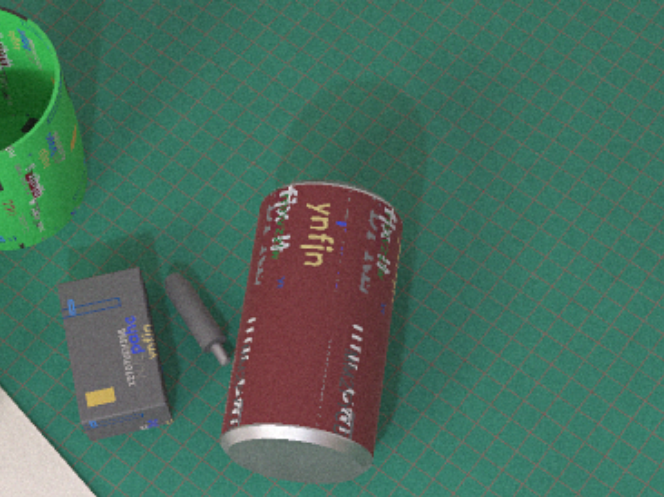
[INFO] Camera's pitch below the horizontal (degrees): 64
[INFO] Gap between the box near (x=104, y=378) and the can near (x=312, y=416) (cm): 2.8
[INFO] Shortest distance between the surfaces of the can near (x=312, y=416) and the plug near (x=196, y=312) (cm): 1.3
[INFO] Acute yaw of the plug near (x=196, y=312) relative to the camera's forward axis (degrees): 29
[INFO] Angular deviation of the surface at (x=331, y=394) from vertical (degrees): 65
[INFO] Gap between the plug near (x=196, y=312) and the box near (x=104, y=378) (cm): 0.9
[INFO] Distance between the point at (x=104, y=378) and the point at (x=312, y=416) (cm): 10.7
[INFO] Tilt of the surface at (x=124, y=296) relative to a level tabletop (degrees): 0
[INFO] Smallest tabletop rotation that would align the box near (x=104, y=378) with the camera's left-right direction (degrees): 77
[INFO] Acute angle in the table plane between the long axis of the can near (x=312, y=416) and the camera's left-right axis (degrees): 82
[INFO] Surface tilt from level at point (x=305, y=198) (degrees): 17
